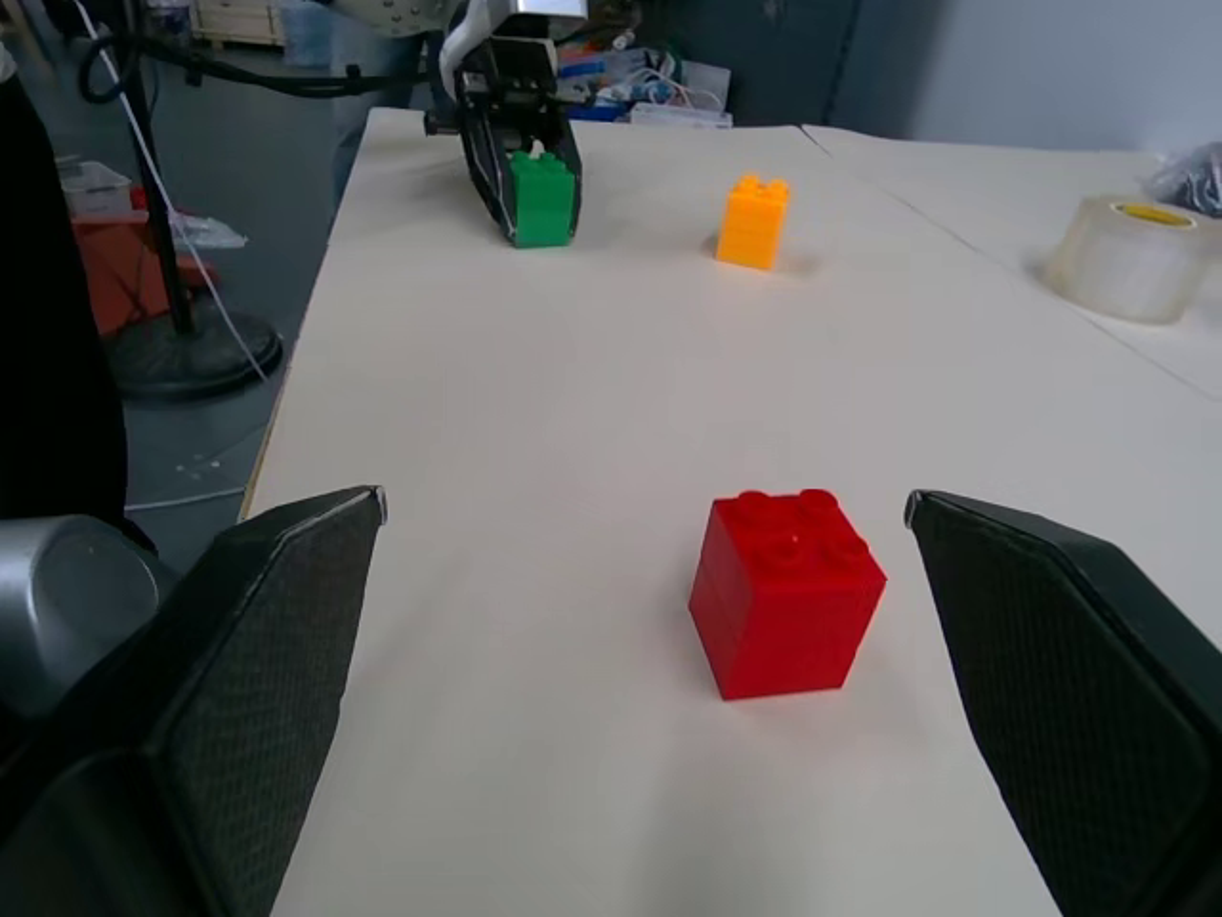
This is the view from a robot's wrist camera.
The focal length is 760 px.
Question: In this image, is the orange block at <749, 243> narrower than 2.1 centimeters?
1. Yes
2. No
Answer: 2. No

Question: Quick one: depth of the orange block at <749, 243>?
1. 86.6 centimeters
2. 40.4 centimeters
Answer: 2. 40.4 centimeters

